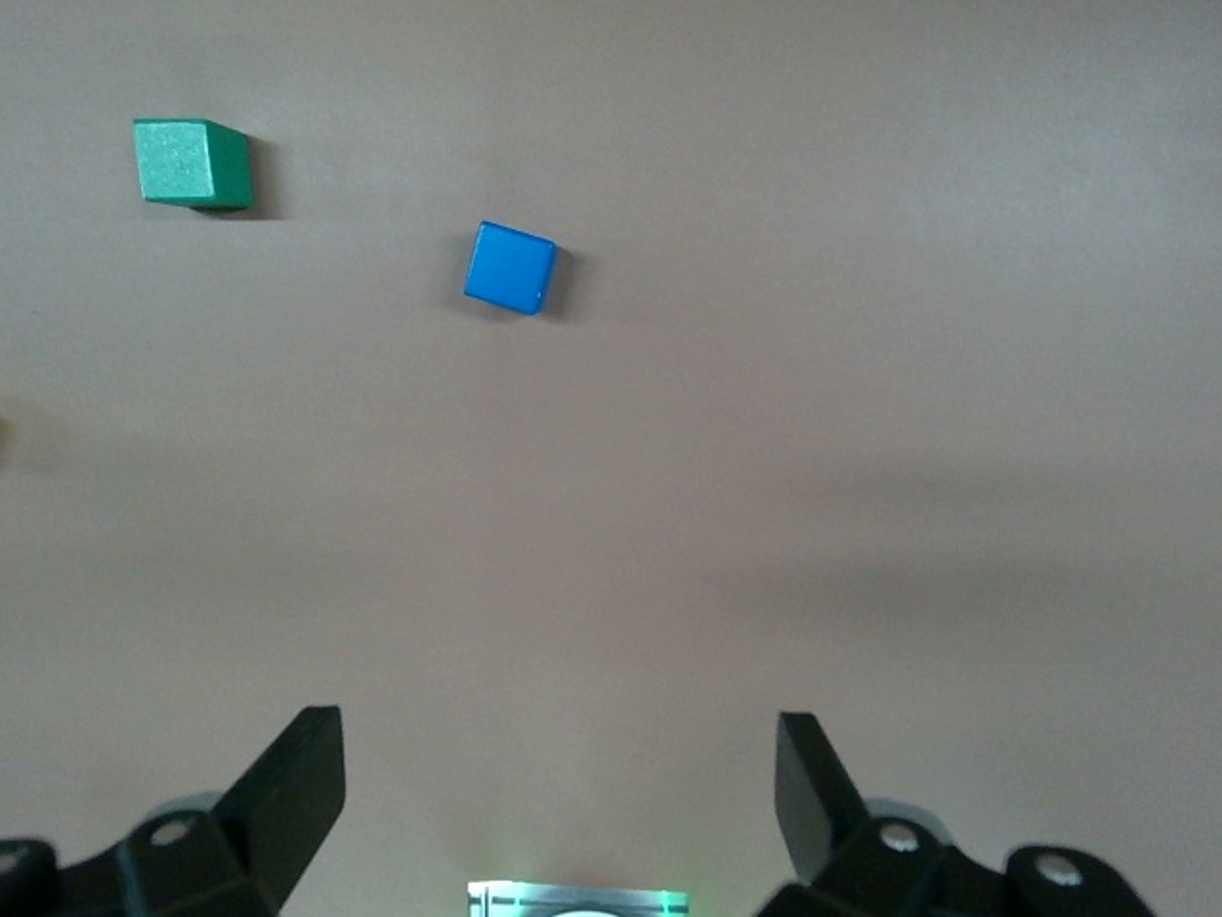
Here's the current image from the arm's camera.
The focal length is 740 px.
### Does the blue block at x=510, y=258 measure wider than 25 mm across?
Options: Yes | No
Yes

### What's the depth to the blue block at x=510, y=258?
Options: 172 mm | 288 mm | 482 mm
482 mm

